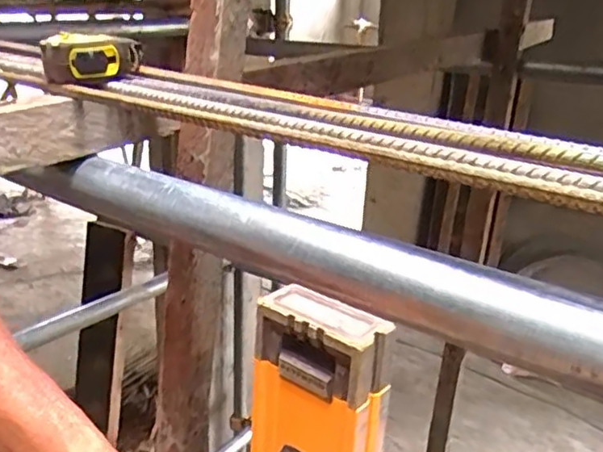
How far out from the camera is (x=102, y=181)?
1.596 ft

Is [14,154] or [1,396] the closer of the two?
[1,396]

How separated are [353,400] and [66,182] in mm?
351

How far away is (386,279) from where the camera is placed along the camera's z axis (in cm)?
35.8

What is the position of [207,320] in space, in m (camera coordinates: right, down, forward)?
(-0.096, 0.096, 0.623)

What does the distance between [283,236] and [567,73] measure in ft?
3.319

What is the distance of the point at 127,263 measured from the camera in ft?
6.661

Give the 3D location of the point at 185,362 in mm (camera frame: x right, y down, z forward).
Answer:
(-118, 138, 620)

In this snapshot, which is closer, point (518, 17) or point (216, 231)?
point (216, 231)

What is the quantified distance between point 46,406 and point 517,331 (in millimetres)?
260

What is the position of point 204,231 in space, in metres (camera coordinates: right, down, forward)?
(-0.068, 0.004, 0.431)

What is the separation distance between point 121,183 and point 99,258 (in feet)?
5.388

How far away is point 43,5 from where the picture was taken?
46.00 inches

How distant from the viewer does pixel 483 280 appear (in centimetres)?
33.2

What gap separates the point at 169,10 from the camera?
1.416m

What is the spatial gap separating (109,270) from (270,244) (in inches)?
68.12

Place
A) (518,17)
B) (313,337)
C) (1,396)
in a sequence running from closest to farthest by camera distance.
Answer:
(313,337), (1,396), (518,17)

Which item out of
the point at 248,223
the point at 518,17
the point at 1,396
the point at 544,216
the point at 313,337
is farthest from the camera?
the point at 518,17

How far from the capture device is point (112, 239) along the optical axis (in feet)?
6.546

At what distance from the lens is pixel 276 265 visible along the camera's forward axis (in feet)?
1.315

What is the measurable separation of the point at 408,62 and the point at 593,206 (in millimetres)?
707

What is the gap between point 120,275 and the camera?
200.6 centimetres

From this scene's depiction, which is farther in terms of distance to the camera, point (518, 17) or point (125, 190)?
point (518, 17)
